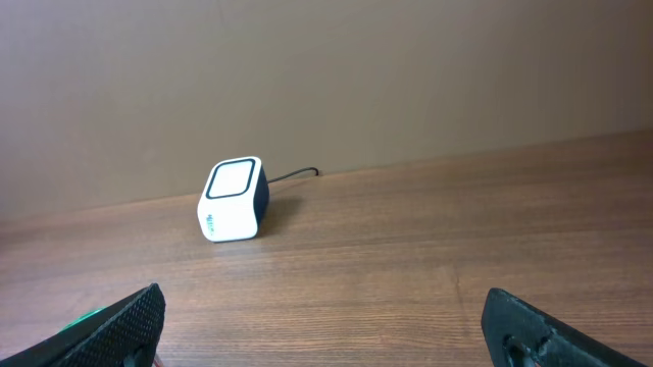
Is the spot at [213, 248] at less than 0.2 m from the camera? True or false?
False.
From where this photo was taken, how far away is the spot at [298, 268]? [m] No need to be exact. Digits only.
0.41
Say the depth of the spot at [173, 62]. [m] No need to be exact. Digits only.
0.58
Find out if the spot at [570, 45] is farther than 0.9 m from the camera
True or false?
False.
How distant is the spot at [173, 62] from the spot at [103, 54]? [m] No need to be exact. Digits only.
0.13
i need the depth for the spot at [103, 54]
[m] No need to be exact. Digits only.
0.59
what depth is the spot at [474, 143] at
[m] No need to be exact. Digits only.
0.59
